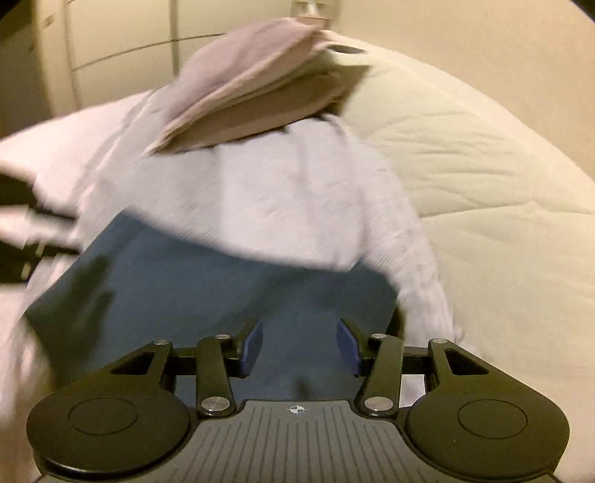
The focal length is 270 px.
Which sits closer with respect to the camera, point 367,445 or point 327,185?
point 367,445

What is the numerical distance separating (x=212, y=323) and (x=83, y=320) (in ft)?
0.413

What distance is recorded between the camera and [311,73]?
473 mm

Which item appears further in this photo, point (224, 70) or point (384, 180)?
point (224, 70)

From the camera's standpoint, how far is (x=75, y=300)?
195mm

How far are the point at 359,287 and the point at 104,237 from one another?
265mm

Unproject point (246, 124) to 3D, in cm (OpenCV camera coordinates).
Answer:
(-9.7, -26.5, 50.8)

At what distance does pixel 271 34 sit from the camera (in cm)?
42.0

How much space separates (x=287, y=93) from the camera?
1.618 ft

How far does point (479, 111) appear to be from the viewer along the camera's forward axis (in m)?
0.248

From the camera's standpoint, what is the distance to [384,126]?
37.5cm

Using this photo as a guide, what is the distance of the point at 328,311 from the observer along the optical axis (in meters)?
0.213

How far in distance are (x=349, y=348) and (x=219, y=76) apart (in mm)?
567

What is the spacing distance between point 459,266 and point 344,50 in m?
0.459

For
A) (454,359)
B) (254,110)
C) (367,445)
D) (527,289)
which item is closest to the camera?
(367,445)

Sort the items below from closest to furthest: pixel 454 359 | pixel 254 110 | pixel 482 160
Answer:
pixel 454 359 → pixel 482 160 → pixel 254 110

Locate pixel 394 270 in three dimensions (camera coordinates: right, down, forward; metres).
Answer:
(0.092, 0.015, 0.241)

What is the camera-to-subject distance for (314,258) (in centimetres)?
28.4

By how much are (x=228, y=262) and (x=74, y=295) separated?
0.159 metres

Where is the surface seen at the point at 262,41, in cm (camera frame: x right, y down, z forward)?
(-6.3, -42.8, 42.7)

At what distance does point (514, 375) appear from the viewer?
15.5 centimetres

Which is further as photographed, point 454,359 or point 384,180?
point 384,180

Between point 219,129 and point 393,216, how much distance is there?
410 millimetres
